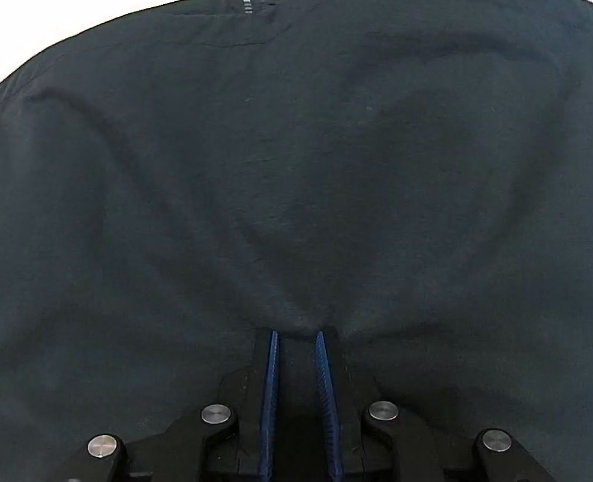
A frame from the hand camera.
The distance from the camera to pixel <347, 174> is 5.7 inches.
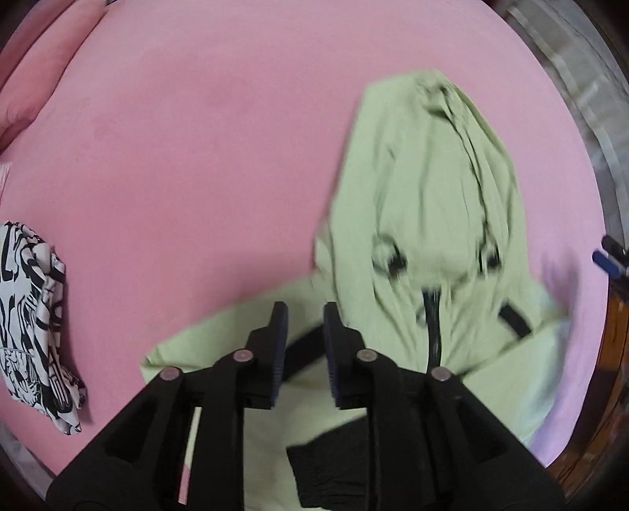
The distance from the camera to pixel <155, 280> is 8.2 inches.
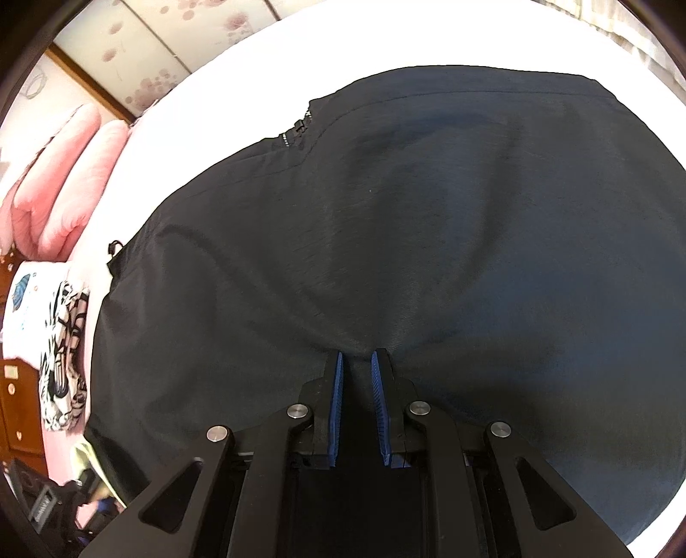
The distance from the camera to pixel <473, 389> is 4.1 inches.
